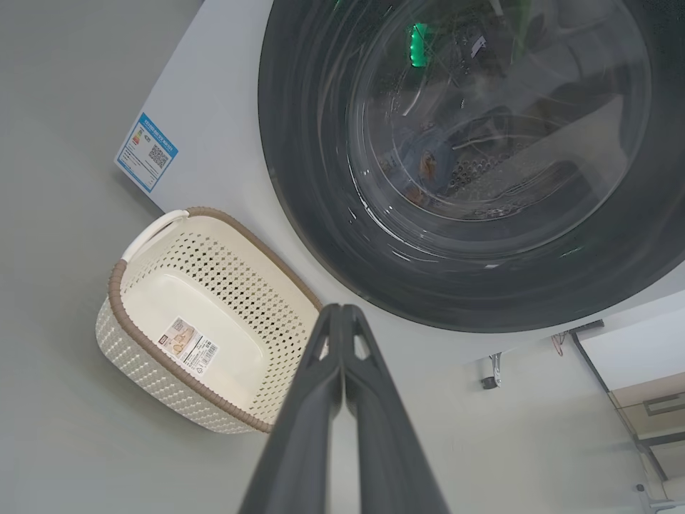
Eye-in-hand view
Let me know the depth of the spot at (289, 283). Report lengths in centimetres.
The distance from the camera to the spot at (289, 283) comes out to 52.9 cm.
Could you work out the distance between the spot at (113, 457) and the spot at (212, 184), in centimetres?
From the spot at (113, 457) to the spot at (212, 184) it is 35.7 cm.
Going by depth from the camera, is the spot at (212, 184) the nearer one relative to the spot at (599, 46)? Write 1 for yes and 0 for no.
0
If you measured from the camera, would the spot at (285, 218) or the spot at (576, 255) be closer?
Looking at the spot at (285, 218) and the spot at (576, 255), what sits nearer the lens is the spot at (576, 255).
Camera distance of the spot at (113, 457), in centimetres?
From where the picture was taken, the spot at (113, 457) is about 37.4 cm away.
